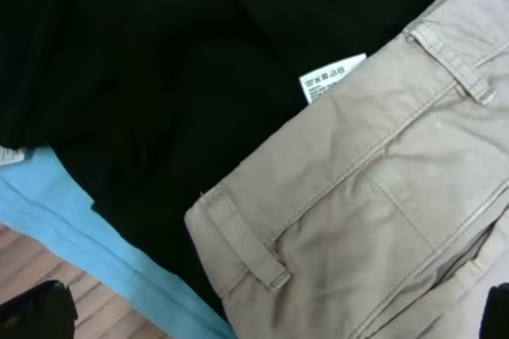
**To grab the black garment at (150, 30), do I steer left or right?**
left

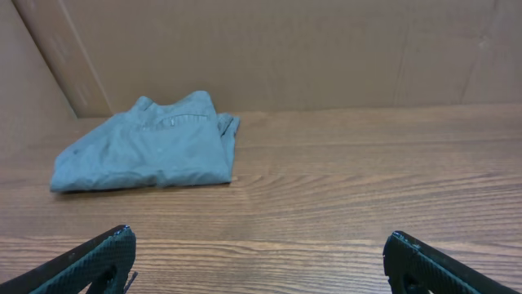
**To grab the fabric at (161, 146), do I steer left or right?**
left

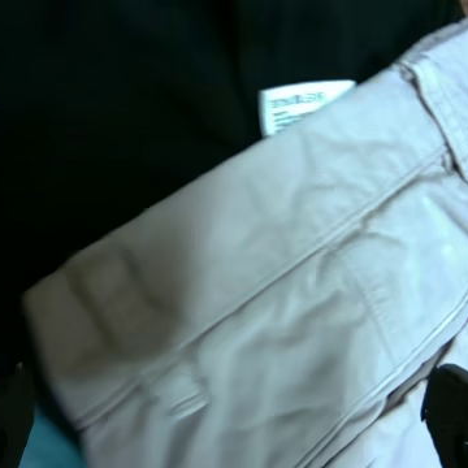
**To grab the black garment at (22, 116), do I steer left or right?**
left

